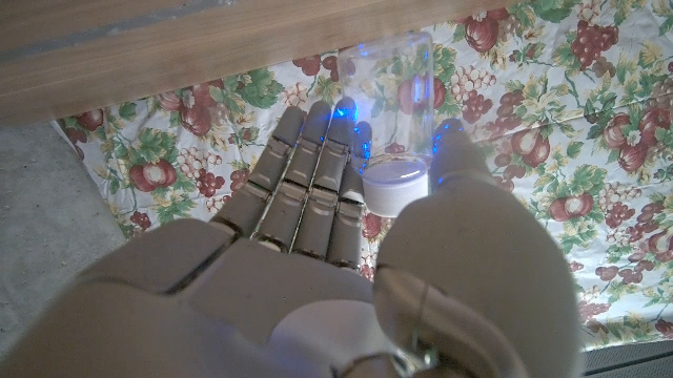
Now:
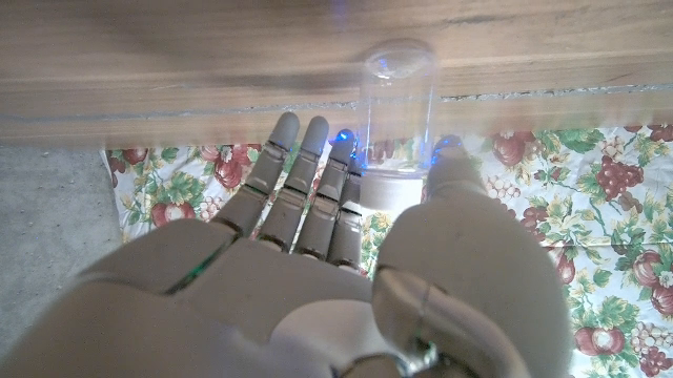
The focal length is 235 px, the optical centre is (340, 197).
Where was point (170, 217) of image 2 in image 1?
[151, 178]
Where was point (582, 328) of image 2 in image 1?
[556, 199]
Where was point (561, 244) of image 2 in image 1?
[536, 124]
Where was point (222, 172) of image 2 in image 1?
[189, 120]
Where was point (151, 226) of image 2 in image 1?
[135, 191]
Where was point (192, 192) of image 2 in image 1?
[165, 147]
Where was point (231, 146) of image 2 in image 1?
[191, 88]
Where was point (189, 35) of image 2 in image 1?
out of view
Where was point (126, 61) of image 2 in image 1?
out of view
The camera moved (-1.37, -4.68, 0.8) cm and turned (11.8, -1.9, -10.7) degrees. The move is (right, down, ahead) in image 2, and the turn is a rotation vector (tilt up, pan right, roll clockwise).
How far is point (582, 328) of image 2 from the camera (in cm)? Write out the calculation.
Match in image 1: (556, 199)
Lens distortion: small, but non-square pixels can throw off triangulation
Estimated depth ≈ 48.1 cm
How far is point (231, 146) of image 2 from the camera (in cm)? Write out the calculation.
Match in image 1: (191, 88)
Lens distortion: small, but non-square pixels can throw off triangulation
Estimated depth ≈ 49.4 cm
